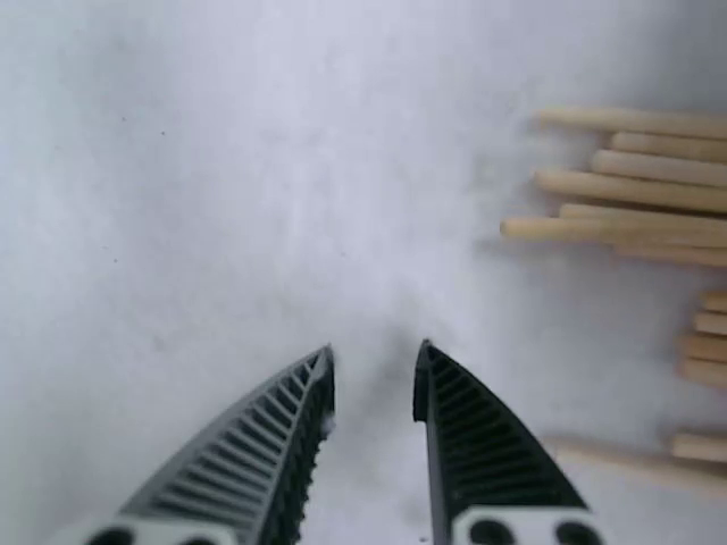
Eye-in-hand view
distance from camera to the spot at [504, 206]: 148 millimeters
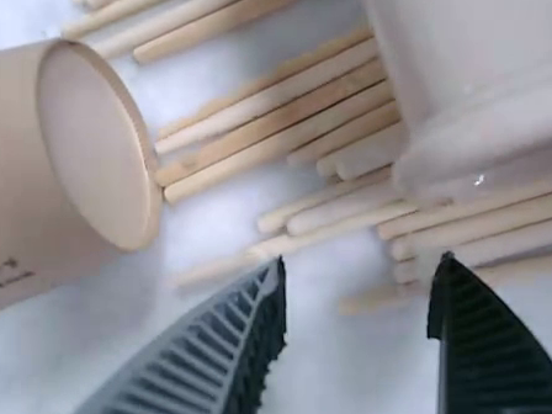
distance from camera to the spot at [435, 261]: 142 millimeters
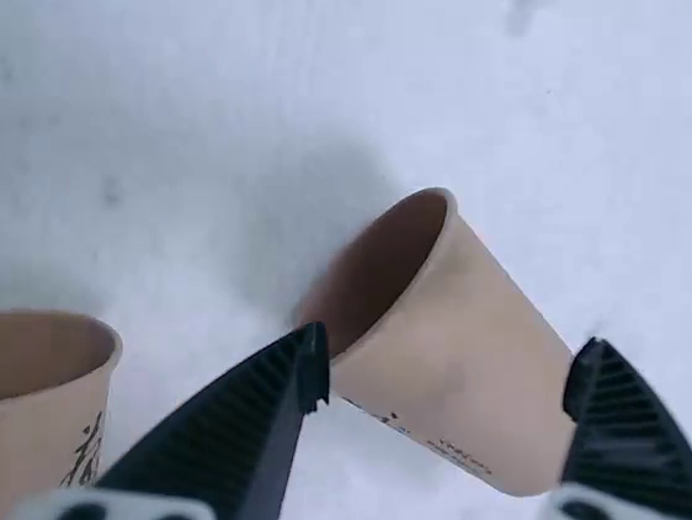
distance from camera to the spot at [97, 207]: 200 millimeters
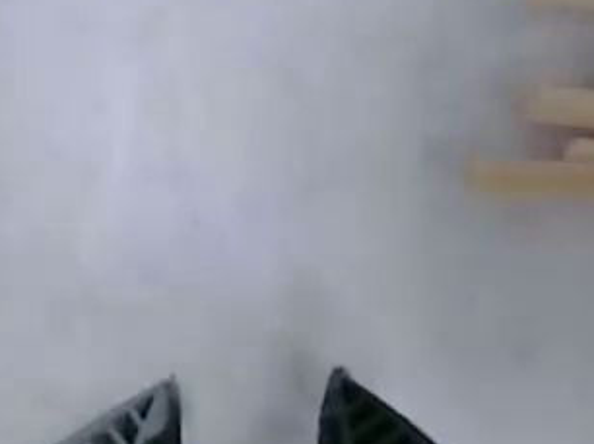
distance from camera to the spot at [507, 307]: 147 millimeters
